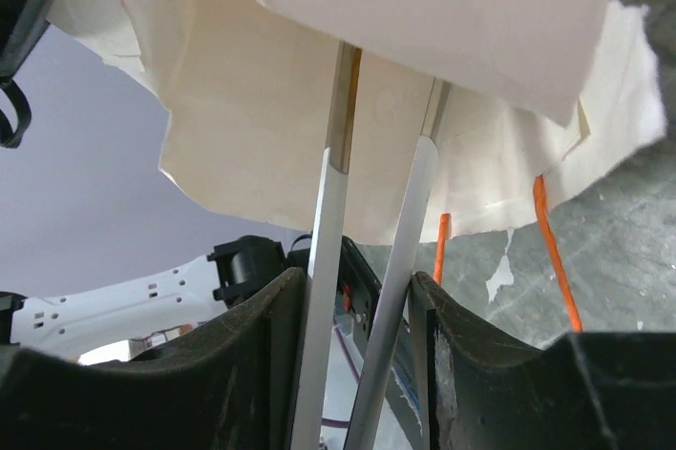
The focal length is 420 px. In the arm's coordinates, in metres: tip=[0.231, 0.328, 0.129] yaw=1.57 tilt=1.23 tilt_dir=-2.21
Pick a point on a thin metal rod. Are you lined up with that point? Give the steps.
Thin metal rod: at (378, 380)
Where the gripper would land if it went straight down: (592, 238)
Offset right in the picture ≈ 0.037 m (measured parallel to the ground, though from here the point appears left of the landing spot)
Offset up in the picture ≈ -0.017 m
Picture right, in the arm's axes = (cos(yaw), sin(yaw)) = (cos(1.57), sin(1.57)) = (0.001, 1.000)
Picture up, in the arm's axes = (-sin(yaw), cos(yaw)) = (-1.000, 0.001)
Move = offset right × picture right + offset up × picture up = 0.037 × (0.001, 1.000) + (-0.017) × (-1.000, 0.001) = (0.017, 0.037) m
New position = tip + move = (0.231, 0.328) + (0.017, 0.037) = (0.248, 0.365) m
Distance to move = √(0.017² + 0.037²) = 0.041 m
Lined up (within 0.02 m)? 0.041 ≥ 0.02, so no
